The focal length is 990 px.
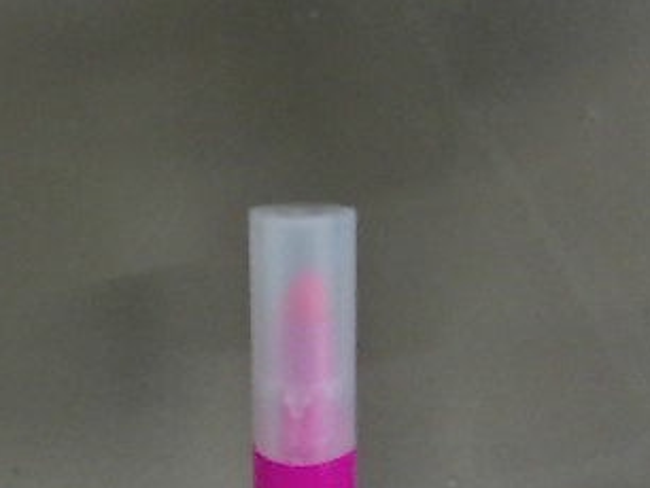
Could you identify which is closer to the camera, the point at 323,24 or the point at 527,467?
the point at 323,24

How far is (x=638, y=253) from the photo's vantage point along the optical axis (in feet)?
0.58

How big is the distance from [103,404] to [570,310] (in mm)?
86

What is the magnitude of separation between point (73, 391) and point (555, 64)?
10.3 cm

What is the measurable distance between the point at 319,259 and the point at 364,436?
55mm

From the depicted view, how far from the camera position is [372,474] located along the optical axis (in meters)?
0.19

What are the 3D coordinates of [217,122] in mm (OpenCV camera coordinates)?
(-18, -21, 168)

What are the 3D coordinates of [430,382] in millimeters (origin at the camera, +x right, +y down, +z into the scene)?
(19, 25, 183)

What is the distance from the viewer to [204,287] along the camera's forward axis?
17.6cm

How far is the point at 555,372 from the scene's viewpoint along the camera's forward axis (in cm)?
18.4

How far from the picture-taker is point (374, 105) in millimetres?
169

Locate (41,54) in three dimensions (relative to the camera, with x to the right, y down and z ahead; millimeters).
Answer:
(-48, -32, 164)

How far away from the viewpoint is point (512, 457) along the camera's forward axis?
18.8 cm

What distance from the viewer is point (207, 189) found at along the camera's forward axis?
17.1 cm

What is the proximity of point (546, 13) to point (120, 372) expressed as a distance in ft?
0.32

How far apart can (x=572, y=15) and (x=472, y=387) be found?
67mm

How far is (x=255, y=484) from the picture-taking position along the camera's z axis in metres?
0.15

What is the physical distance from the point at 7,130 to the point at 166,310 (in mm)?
42

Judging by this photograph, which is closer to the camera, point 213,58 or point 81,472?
point 213,58

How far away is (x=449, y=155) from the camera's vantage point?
172 millimetres
